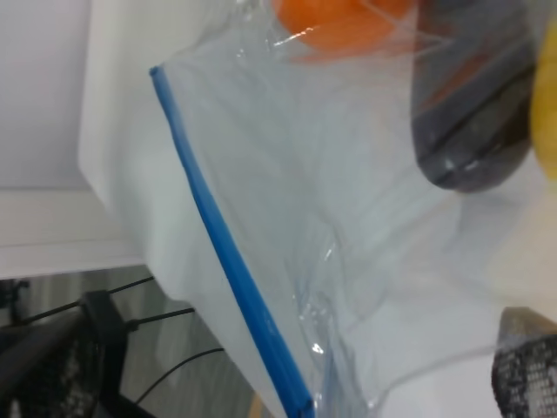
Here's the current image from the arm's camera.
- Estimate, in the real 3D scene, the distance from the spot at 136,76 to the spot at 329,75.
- 38.2 cm
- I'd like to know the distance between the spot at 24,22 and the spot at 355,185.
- 70.6 cm
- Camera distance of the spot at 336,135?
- 35.4 cm
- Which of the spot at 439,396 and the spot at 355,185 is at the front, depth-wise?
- The spot at 439,396
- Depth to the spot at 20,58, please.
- 84.5 cm
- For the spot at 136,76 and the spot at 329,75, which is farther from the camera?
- The spot at 136,76
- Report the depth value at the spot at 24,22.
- 81.8 cm
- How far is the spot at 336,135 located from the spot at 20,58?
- 69.3 cm
